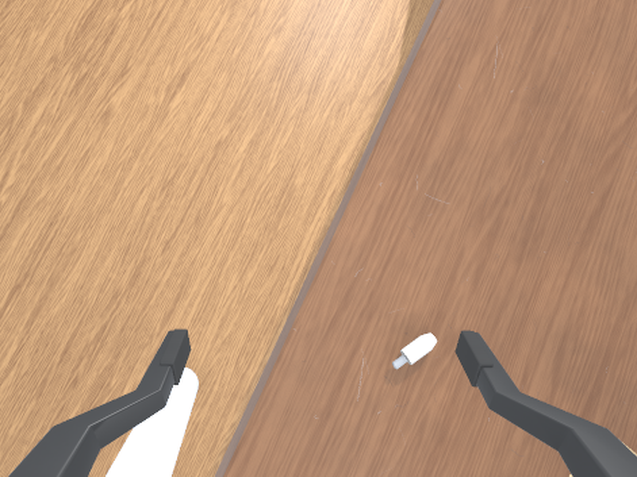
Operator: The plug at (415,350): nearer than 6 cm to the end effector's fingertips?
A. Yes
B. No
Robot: B
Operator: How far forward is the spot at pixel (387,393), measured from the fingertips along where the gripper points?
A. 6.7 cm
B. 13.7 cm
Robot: A
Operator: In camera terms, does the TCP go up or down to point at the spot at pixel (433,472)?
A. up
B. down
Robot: B
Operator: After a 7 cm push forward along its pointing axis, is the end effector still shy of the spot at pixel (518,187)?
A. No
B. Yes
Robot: B
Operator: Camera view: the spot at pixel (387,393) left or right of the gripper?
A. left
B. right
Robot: B
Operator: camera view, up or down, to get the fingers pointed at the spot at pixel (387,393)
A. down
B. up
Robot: A
